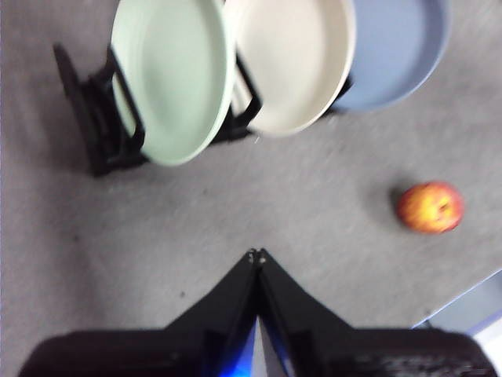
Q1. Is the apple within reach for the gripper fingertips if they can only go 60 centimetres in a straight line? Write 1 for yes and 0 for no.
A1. 1

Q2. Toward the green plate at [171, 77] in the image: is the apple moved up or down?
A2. up

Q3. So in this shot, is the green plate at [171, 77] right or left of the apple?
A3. left

